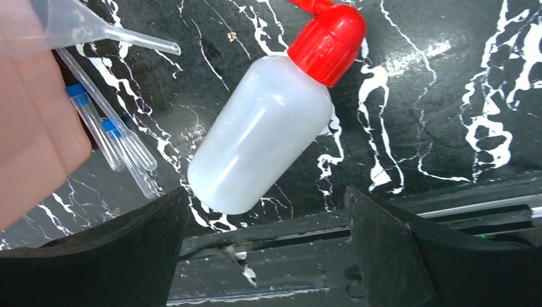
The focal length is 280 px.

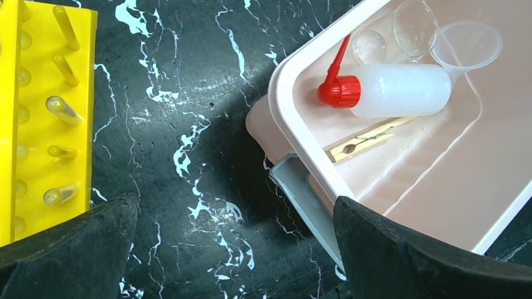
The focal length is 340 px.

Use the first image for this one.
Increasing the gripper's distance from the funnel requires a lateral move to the right.
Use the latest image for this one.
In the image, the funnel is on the right.
